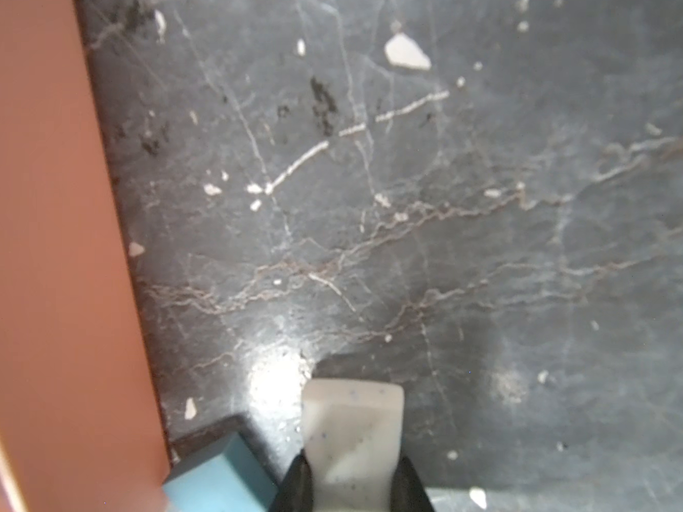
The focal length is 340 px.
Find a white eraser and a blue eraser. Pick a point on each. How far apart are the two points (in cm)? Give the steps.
White eraser: at (350, 410), depth ≈ 8.8 cm
Blue eraser: at (217, 485), depth ≈ 9.6 cm
Gap in the image plane ≈ 4.4 cm
Depth gap = 9.6 - 8.8 = 0.8 cm
Distance = √(gap in the image plane² + depth gap²) = √(4.4² + 0.8²) = 4.5 cm
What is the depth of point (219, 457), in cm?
9.4
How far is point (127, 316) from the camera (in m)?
0.090
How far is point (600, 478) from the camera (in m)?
0.091
